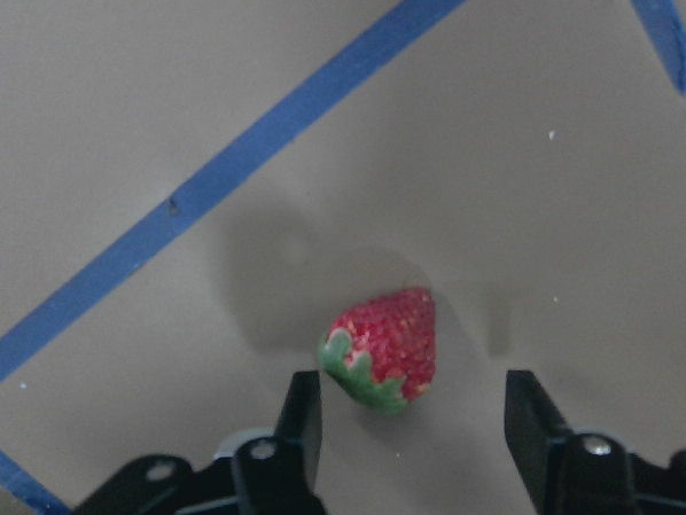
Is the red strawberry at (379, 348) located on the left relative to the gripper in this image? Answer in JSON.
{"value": true}
